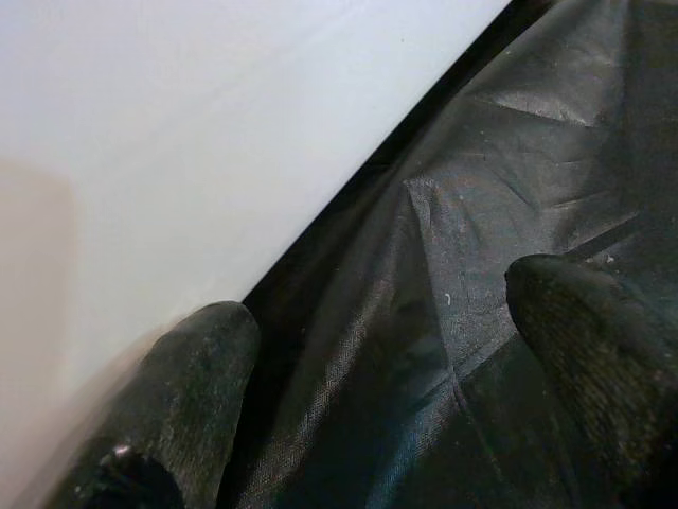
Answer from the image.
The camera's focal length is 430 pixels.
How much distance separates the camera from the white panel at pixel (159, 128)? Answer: 8.6 cm
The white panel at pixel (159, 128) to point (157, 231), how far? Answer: 2.1 cm
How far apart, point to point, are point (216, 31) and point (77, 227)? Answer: 5.2 cm
